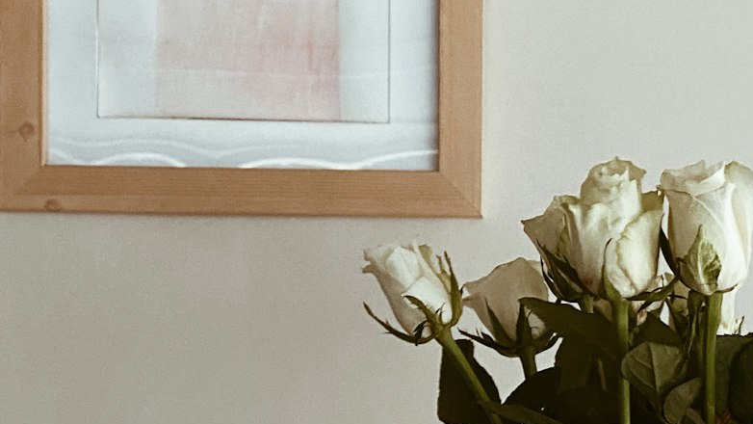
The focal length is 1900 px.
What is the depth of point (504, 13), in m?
1.212
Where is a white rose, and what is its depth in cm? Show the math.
Pixel: (605, 230)
Edge pixels: (583, 182), (643, 291)
Apparent span = √((643 - 583)² + (291 - 182)²) = 124 px
Physical span ≈ 5.9 cm
Depth = focal length × physical span / apparent span = 1900 × 5.9 / 124 = 90.4 cm
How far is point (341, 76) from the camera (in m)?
1.204
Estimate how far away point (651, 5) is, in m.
1.214
